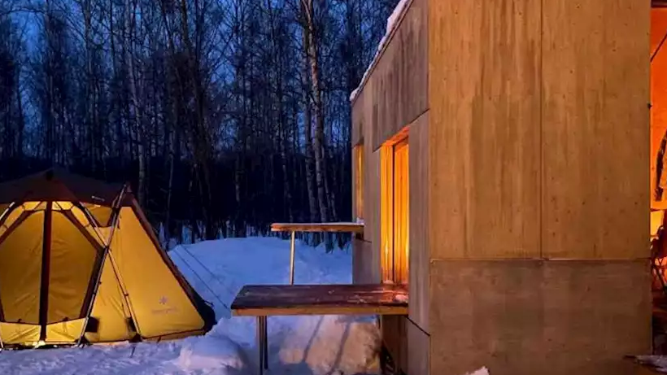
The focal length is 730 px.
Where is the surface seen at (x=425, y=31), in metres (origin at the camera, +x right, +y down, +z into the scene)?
(0.73, -1.23, 5.68)

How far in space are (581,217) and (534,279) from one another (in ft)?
1.98

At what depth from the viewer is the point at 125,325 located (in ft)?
29.8

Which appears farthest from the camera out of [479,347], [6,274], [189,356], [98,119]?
[98,119]

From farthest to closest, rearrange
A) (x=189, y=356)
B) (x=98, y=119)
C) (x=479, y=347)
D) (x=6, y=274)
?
(x=98, y=119)
(x=6, y=274)
(x=189, y=356)
(x=479, y=347)

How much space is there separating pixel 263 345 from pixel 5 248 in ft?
13.3

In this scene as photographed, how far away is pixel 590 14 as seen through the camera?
18.3 feet

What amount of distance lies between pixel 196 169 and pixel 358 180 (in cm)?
964

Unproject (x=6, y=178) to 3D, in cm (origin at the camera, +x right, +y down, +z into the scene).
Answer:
(-1104, -30, 2466)

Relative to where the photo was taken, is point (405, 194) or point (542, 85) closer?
point (542, 85)

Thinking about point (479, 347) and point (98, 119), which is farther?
point (98, 119)

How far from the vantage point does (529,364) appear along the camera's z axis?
217 inches

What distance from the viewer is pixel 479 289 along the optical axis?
555cm

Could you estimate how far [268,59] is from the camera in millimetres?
24399

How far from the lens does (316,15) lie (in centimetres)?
2102

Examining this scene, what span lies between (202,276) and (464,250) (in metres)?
9.10

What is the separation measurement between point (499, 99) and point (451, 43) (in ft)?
1.87

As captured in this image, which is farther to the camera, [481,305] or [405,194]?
[405,194]

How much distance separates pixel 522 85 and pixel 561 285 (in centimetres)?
157

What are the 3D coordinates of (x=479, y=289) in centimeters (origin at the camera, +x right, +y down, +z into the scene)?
(112, 78, 555)

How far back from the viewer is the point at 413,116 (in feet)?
20.8

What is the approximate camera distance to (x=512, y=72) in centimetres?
560

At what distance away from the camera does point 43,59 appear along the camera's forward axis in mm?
28347
